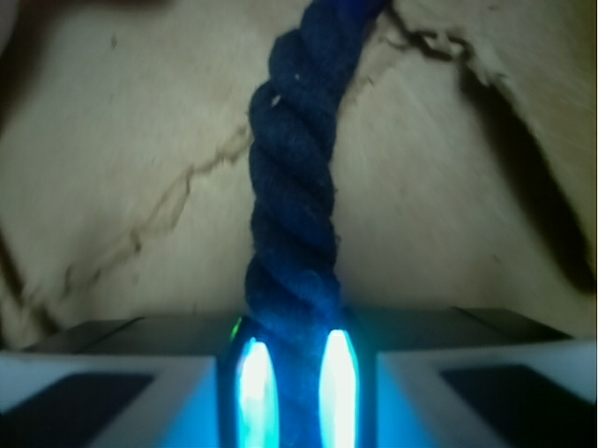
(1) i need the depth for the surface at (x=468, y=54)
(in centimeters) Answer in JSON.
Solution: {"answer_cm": 6.6}
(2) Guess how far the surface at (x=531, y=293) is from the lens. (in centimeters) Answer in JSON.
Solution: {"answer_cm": 7.0}
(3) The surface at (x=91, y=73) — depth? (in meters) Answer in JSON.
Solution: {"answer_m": 0.062}
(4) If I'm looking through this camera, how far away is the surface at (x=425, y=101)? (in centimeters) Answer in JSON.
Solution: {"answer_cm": 6.7}
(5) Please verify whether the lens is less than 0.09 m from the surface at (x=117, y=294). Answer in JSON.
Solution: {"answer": true}
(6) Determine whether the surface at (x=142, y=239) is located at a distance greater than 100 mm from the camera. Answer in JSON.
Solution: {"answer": false}
